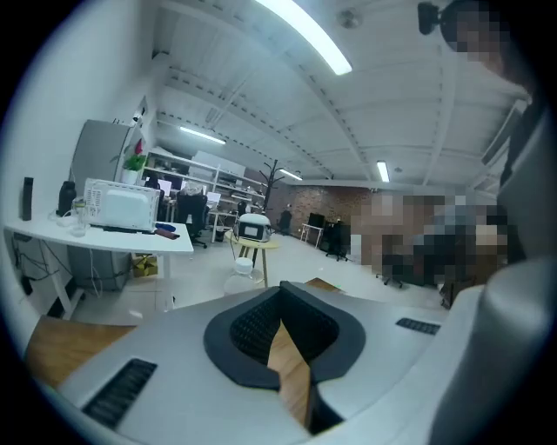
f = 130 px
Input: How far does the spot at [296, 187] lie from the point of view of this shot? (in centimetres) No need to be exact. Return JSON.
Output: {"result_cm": 577}
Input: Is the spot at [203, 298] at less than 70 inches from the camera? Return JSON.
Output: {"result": true}
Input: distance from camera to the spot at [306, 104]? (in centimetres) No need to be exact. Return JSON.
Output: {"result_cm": 183}
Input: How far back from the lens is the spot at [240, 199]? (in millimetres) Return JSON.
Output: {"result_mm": 4131}
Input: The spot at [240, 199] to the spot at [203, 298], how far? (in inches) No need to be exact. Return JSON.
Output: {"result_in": 133}
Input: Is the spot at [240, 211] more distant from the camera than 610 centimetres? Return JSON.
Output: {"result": false}
